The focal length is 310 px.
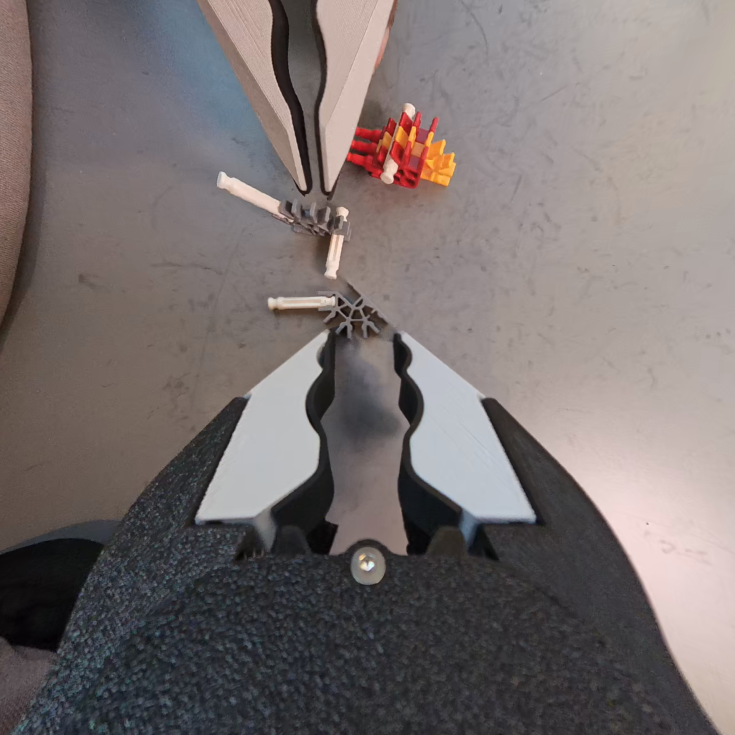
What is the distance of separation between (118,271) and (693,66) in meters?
0.30

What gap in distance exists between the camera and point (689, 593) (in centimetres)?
15.7

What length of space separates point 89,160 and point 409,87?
165 mm

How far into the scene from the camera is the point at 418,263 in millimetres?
155

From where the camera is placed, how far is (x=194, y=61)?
15.4cm

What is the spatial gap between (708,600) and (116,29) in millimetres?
414

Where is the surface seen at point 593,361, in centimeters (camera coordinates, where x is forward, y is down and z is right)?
(15.5, -0.3, 11.4)

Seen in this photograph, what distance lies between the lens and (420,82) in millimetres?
152

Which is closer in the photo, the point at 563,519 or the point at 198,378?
the point at 563,519

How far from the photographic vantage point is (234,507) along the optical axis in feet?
0.21

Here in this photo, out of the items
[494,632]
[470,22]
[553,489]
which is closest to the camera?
[494,632]

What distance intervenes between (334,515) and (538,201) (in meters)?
0.19

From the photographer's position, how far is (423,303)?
0.512ft

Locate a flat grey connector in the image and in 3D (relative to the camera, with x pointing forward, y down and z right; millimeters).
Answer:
(354, 314), at (154, -26, -7)

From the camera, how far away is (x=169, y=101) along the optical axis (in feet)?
0.51

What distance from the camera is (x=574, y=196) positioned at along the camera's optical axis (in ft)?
0.50

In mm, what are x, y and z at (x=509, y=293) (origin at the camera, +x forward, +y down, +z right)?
(155, -37, 71)

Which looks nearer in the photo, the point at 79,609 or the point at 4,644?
the point at 79,609
